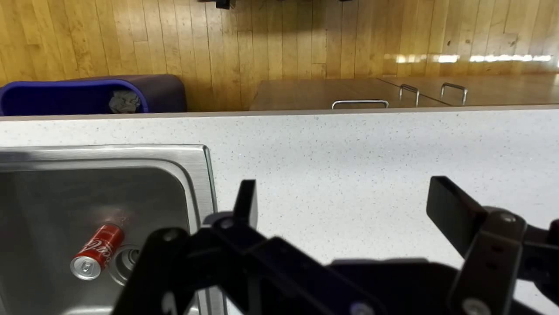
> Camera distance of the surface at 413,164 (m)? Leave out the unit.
0.52
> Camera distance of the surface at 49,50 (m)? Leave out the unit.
1.29
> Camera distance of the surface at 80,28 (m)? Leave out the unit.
1.26
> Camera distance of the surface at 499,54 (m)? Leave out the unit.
1.31
